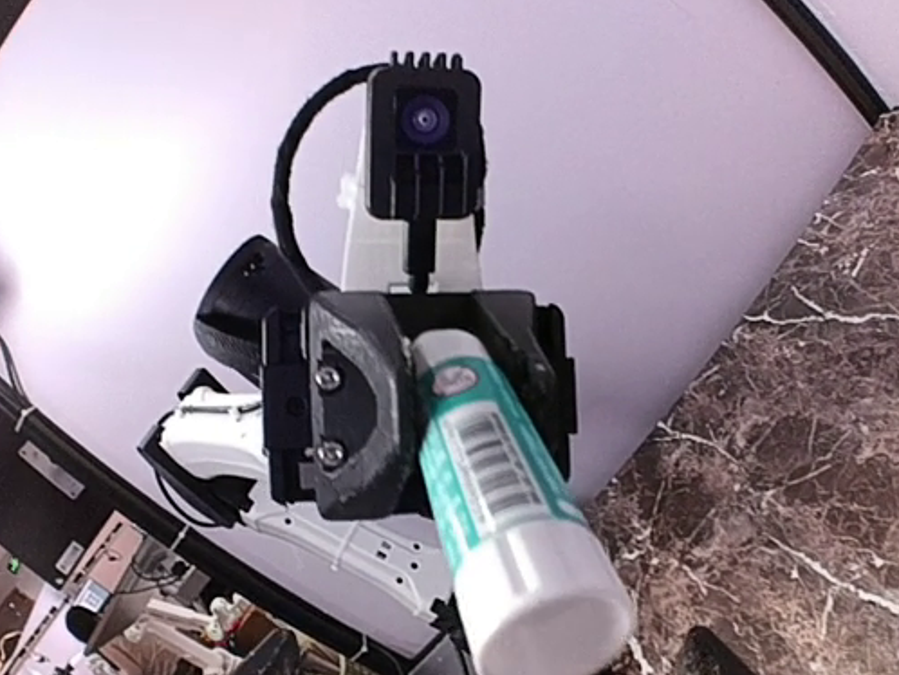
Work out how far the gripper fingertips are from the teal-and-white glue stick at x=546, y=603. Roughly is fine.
3cm
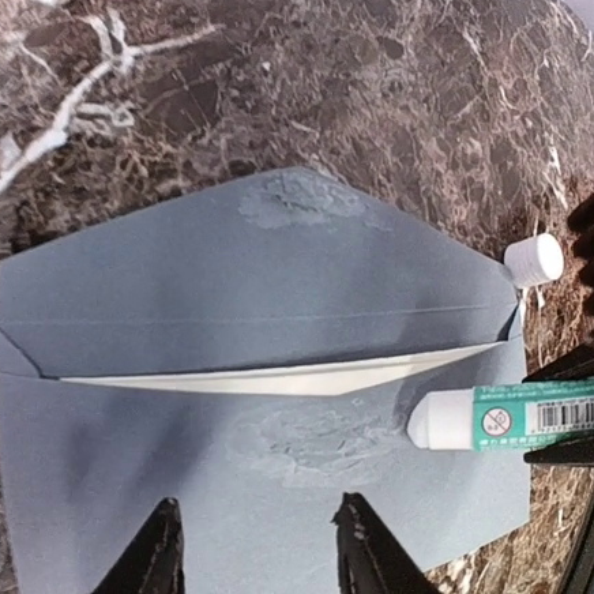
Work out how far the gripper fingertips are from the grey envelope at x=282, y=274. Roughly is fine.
9cm
